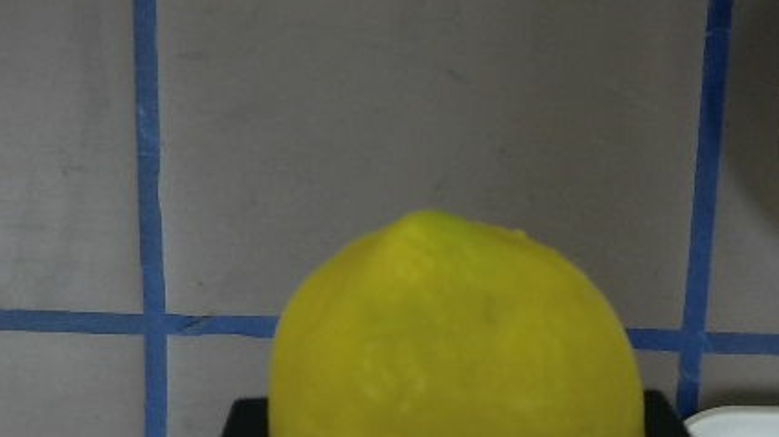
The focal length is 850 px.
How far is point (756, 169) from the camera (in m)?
0.364
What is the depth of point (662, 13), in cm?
35.3
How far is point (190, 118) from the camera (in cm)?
36.4
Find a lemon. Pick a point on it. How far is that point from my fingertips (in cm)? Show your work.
Where the fingertips would meet: at (445, 436), depth ≈ 16.0 cm
Lemon: at (458, 393), depth ≈ 11.3 cm
Ahead = object depth - fingertip depth = 11.3 - 16.0 = -4.7 cm
Right of the fingertips ≈ -0.2 cm
Down from the fingertips ≈ -2.3 cm
Distance = sqrt(ahead^2 + right^2 + down^2) = sqrt((-4.7)^2 + (-0.2)^2 + (-2.3)^2) = 5.2 cm
